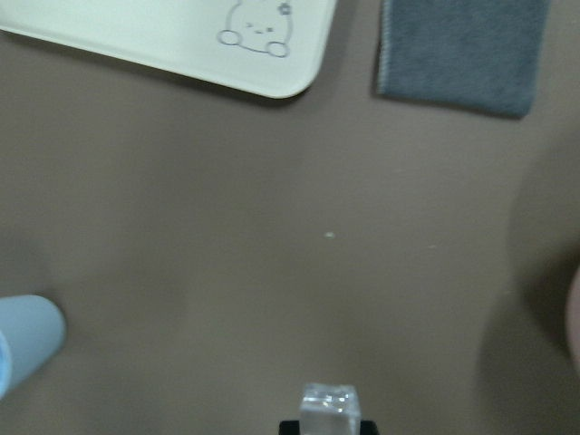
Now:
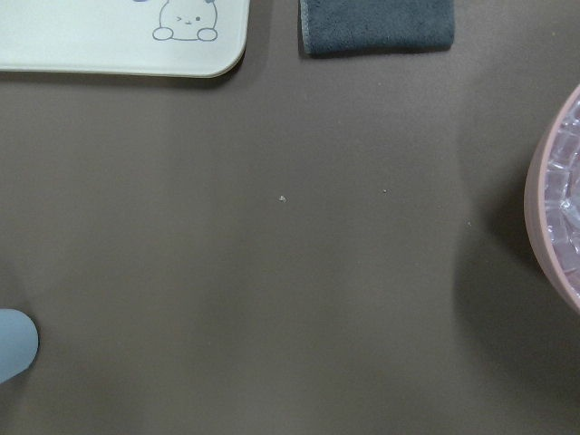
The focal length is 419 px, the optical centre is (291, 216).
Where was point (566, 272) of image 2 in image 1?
out of view
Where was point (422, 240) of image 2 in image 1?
[458, 302]
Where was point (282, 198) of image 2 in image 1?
[330, 234]
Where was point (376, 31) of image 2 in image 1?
[457, 87]
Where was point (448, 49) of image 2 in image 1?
[520, 119]
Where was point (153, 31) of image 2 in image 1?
[220, 32]
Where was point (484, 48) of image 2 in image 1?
[556, 124]
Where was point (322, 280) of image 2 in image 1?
[354, 323]
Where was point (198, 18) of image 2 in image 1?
[269, 29]
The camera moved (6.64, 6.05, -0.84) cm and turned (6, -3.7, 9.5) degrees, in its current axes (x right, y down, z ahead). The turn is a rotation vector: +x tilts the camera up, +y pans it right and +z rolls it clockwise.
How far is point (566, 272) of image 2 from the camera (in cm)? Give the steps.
Same point in image 1: out of view, so can't triangulate
Depth ≈ 27.3 cm
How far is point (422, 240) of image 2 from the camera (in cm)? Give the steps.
Same point in image 1: (458, 302)
Lens distortion: small
With the camera's turn undone = (458, 302) rotated by (-6, 3.7, -9.5) degrees = (511, 319)
Parallax in x = 511 − 422 = 89 px
Pixels from centre = 511 − 291 = 220 px
Depth = (focal length × move right − pixels from centre × move ahead) / parallax = (419 × 6.64 − 220 × (-0.84)) / 89 = (2782.16 − (-184.8)) / 89 = 2966.96 / 89 = 33.3 cm
